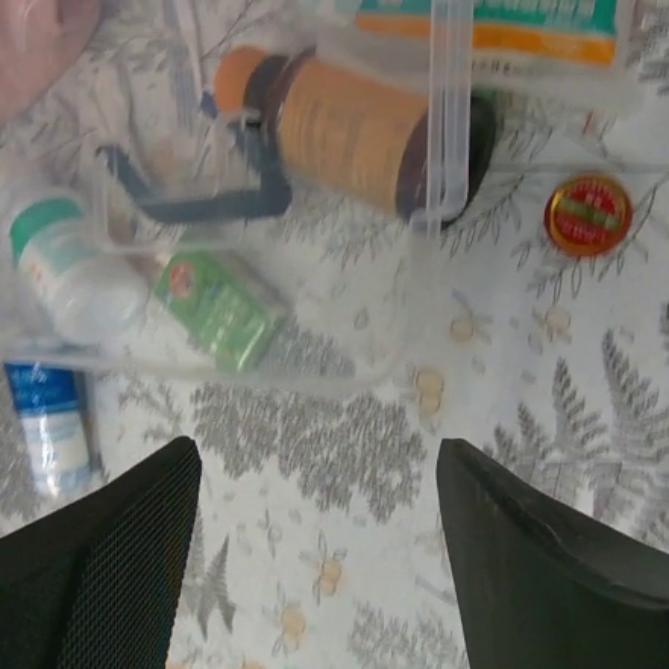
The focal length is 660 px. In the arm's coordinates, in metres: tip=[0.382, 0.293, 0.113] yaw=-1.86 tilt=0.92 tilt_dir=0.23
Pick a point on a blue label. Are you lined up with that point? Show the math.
Blue label: pixel (44, 387)
Spot straight below the gripper: (481, 393)
Offset right in the picture ≈ -0.218 m
Offset up in the picture ≈ -0.008 m
Picture right, in the arm's axes = (cos(yaw), sin(yaw)) = (cos(-1.86), sin(-1.86)) = (-0.285, -0.958)
Picture up, in the arm's axes = (-sin(yaw), cos(yaw)) = (0.958, -0.285)
Move = offset right × picture right + offset up × picture up = -0.218 × (-0.285, -0.958) + (-0.008) × (0.958, -0.285) = (0.054, 0.211) m
Goal = tip + move = (0.382, 0.293) + (0.054, 0.211) = (0.436, 0.504) m
Distance to move = √(0.054² + 0.211²) = 0.218 m
Lined up (within 0.02 m)? 0.218 ≥ 0.02, so no
